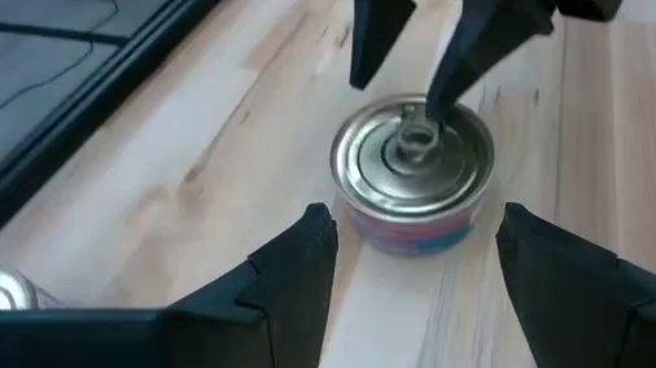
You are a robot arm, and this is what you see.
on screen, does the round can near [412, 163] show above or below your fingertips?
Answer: In the image, the round can near [412, 163] is above the fingertips.
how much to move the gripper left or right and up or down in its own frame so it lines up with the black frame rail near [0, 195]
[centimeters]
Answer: Move the gripper 25.1 centimeters to the left and 5.9 centimeters down.
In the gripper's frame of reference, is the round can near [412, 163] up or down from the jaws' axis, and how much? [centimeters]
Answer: The up/down move of the end effector in its own frame that lines it up with the round can near [412, 163] is 2.1 centimeters down.
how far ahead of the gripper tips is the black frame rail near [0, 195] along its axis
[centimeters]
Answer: About 14.3 centimeters, forward only.
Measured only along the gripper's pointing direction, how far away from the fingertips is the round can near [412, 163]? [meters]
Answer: It's 0.101 meters.
